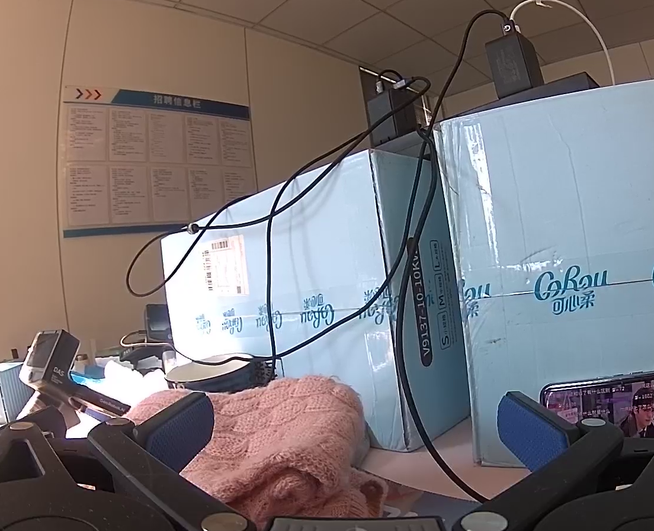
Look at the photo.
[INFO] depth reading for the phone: 22.8 centimeters.
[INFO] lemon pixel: Not in this picture.
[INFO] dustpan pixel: Not found.
